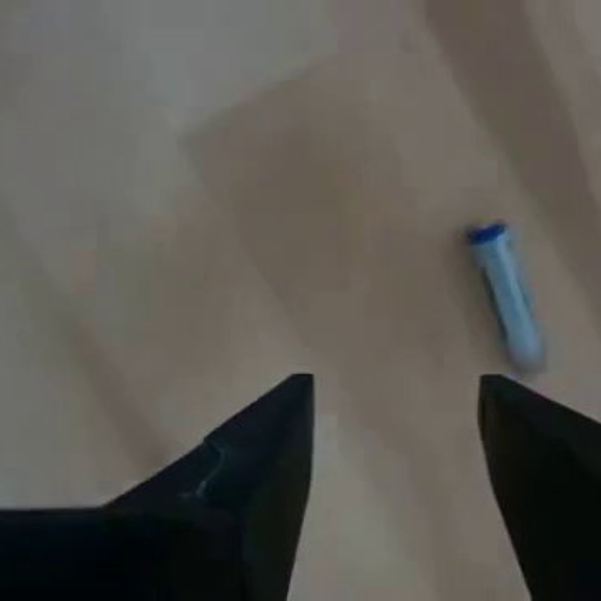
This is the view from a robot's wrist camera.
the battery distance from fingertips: 5.9 cm
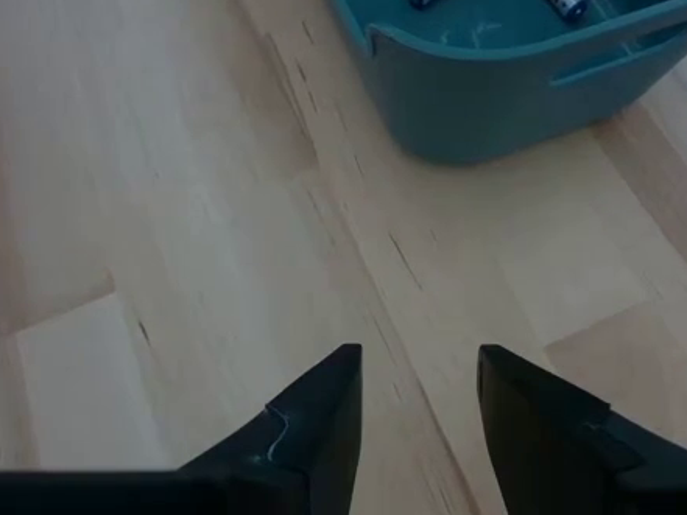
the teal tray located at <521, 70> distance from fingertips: 8.5 cm
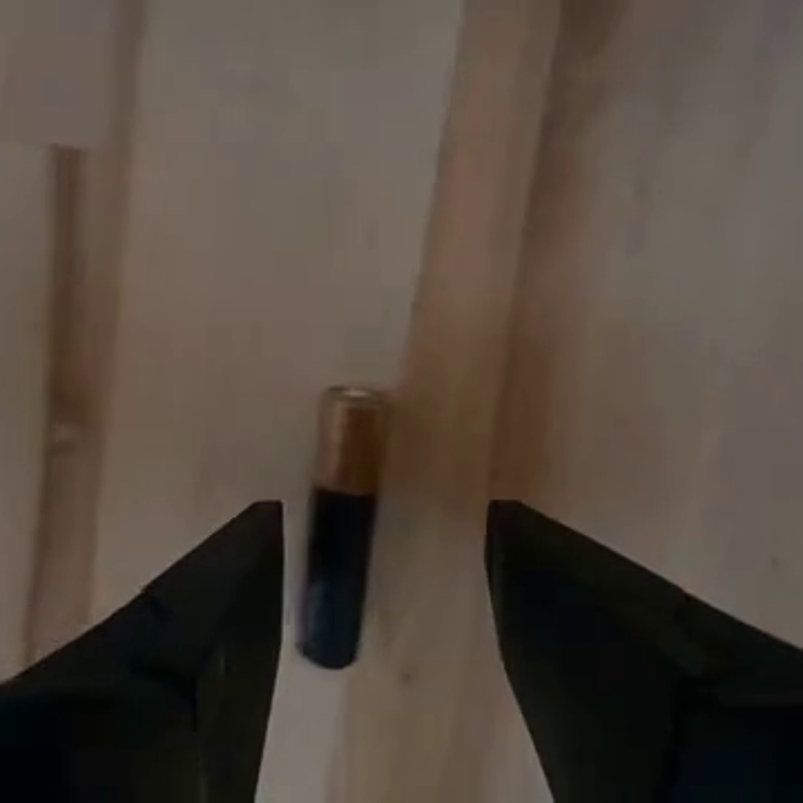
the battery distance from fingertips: 0.6 cm
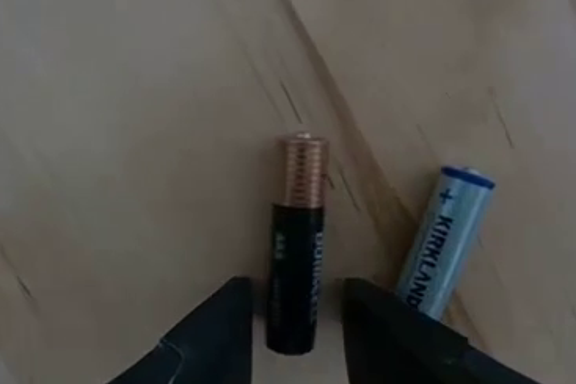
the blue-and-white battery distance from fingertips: 3.1 cm
